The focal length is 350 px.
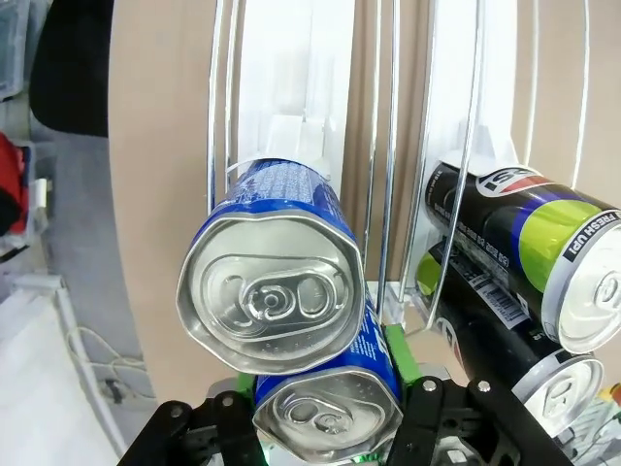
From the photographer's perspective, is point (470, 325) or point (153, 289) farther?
point (153, 289)

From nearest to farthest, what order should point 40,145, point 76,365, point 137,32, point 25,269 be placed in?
point 137,32 < point 40,145 < point 25,269 < point 76,365

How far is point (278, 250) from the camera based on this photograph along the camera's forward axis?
0.284 ft

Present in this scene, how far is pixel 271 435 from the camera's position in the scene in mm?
104

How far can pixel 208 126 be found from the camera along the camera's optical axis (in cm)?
20.8

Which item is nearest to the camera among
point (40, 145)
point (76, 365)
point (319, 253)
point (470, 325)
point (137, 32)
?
point (319, 253)

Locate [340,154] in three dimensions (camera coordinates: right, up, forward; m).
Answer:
(0.019, 0.052, 0.215)

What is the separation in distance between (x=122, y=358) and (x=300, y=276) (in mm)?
1577

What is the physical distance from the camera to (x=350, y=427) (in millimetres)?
105

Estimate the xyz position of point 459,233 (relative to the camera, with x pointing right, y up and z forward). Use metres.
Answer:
(0.077, 0.003, 0.172)

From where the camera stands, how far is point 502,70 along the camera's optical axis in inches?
7.77

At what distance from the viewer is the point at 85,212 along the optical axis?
1117 millimetres

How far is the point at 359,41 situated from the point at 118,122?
6.49 inches

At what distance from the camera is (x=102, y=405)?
139.8cm

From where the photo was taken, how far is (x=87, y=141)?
1.03 metres

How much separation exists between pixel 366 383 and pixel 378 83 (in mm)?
176

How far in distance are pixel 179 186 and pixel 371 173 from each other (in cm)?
12.6

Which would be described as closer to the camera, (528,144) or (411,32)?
(411,32)

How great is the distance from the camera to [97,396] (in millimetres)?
1374

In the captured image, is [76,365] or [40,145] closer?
[40,145]

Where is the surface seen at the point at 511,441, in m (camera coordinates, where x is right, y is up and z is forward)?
(0.050, -0.051, 0.067)

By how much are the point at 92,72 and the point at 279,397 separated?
0.80 meters
